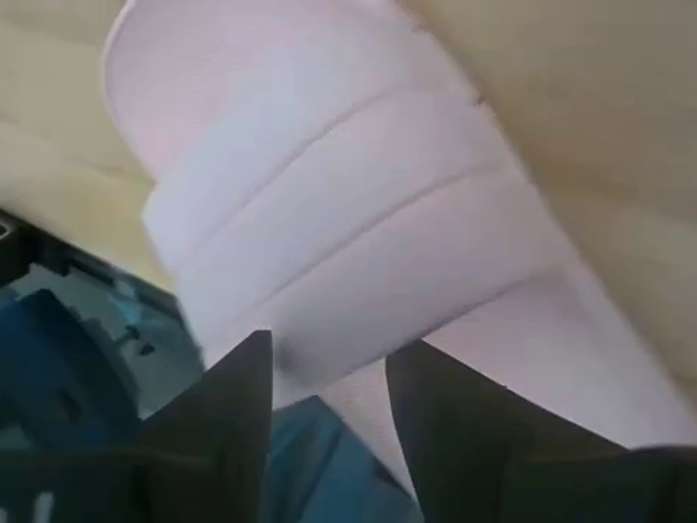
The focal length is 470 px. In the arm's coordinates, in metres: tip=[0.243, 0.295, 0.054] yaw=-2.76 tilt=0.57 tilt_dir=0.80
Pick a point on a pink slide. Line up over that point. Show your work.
Pink slide: pixel (357, 233)
Spot straight below the gripper: (335, 343)
Gap right in the picture ≈ -0.002 m
Gap up in the picture ≈ 0.024 m
Picture right, in the arm's axes = (cos(yaw), sin(yaw)) = (cos(-2.76), sin(-2.76)) = (-0.928, -0.372)
Picture up, in the arm's axes = (-sin(yaw), cos(yaw)) = (0.372, -0.928)
Move = gap right × picture right + gap up × picture up = -0.002 × (-0.928, -0.372) + 0.024 × (0.372, -0.928) = (0.011, -0.022) m
New position = tip + move = (0.243, 0.295) + (0.011, -0.022) = (0.254, 0.273) m
Distance to move = √(0.011² + (-0.022)²) = 0.025 m
Lined up before moving (within 0.02 m)? 0.025 ≥ 0.02, so no
